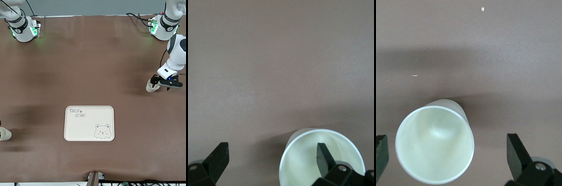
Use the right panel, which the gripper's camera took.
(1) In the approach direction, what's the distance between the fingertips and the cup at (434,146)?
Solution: It's 7.4 centimetres.
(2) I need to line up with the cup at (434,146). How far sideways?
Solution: 2.0 centimetres to the left to line up with the cup at (434,146).
